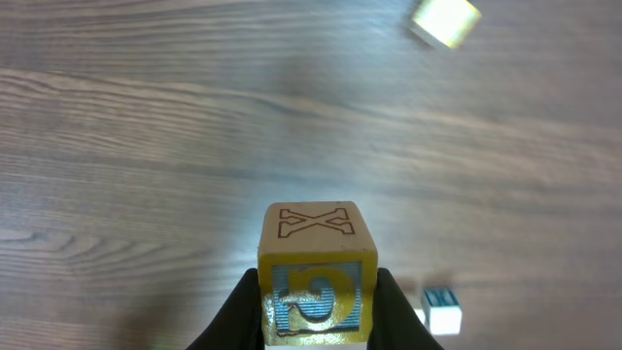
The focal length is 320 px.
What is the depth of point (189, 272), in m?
0.34
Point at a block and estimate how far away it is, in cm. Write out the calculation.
Pixel: (318, 254)
Endpoints: (260, 275), (376, 272)
Size in pixels = √((376 - 260)² + (275 - 272)²) = 116 px
Real size ≈ 3.0 cm
Depth = focal length · real size / size in pixels = 320 · 3.0 / 116 = 8.3 cm
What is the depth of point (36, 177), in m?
0.30
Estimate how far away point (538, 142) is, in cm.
28.2
